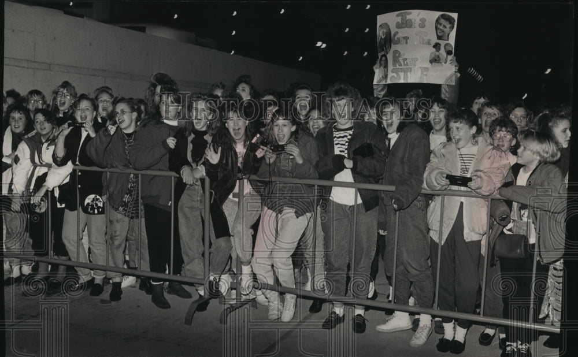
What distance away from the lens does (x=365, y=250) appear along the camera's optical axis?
5.08m

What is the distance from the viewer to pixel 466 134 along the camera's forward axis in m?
4.82

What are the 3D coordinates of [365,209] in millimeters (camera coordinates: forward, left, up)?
(5035, -669, -270)

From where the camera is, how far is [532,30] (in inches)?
495

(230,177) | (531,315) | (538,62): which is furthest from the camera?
(538,62)

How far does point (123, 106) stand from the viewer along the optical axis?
18.9 feet

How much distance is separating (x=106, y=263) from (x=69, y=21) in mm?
4392

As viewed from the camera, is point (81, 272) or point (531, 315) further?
point (81, 272)

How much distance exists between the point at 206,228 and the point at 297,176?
96 cm

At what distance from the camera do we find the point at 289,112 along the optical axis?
5.31 meters

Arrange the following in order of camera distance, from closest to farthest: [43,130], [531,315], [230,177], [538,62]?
[531,315] < [230,177] < [43,130] < [538,62]

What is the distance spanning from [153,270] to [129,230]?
640mm

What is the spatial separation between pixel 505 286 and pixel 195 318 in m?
2.69

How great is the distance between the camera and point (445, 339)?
186 inches

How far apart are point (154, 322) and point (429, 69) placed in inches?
137

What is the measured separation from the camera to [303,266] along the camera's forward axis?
6.36 meters

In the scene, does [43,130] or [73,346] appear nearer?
[73,346]

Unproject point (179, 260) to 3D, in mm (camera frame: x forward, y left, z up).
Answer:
(5977, 1136, -854)

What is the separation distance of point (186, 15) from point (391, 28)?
8.23m

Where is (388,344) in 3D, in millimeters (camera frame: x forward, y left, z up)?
(4789, -828, -1376)

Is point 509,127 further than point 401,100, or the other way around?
point 401,100

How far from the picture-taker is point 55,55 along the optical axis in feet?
27.6

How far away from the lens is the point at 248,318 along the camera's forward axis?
5.19 meters
